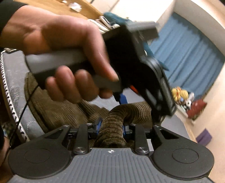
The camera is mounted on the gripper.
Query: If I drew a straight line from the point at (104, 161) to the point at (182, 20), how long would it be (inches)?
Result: 99.9 inches.
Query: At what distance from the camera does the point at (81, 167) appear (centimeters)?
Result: 4.3 centimeters.
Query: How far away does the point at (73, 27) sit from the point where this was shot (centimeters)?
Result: 8.4 centimeters.
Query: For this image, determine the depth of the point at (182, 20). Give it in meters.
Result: 1.406 meters.
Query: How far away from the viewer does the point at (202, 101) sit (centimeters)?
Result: 122.0 centimeters.
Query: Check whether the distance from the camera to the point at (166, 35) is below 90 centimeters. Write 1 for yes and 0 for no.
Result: 0
